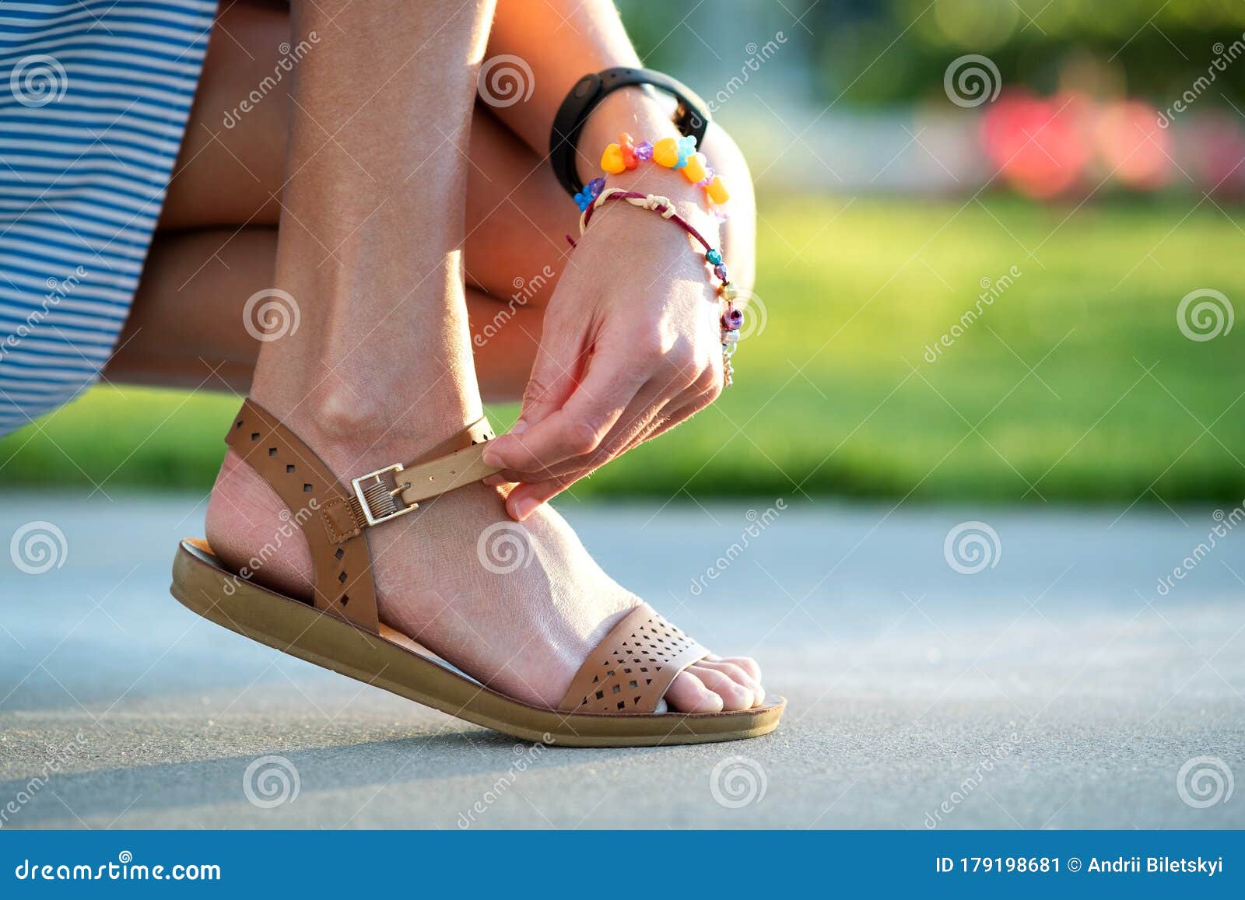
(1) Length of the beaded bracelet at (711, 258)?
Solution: 7.7 centimetres
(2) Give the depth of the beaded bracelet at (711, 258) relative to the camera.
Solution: 81.5 centimetres
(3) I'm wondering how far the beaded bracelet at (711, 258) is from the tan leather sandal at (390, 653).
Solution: 20.3 centimetres
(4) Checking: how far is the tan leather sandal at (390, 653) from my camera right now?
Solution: 81.5 centimetres
